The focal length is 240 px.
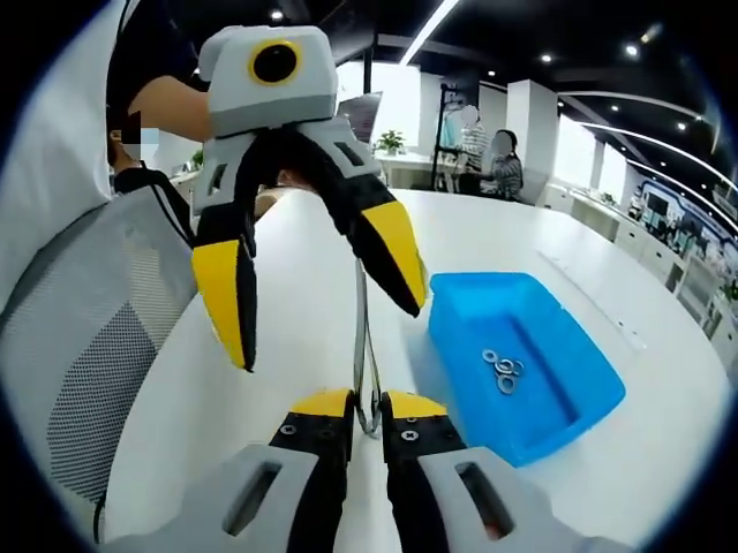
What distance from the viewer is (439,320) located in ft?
0.636

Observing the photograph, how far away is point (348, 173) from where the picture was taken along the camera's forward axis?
0.353 ft

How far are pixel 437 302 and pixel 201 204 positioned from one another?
7.04 inches

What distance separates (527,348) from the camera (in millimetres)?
195

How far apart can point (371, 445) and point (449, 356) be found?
89 millimetres

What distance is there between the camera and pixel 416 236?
1.369 feet

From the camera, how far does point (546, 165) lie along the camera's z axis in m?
3.035

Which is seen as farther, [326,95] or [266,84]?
[326,95]

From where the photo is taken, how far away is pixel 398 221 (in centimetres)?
9.9

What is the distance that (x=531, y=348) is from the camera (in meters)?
0.194

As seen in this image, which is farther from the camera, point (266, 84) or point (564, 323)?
point (564, 323)

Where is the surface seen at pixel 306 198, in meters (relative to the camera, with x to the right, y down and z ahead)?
(-0.179, -0.232, 0.638)

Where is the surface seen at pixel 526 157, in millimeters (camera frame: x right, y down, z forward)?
(2536, -2020, 2983)

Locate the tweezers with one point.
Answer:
[361,335]

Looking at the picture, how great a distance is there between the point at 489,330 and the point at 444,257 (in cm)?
15.7

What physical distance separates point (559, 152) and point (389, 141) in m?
3.509

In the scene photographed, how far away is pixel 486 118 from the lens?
11.139ft

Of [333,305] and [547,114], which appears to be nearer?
[333,305]
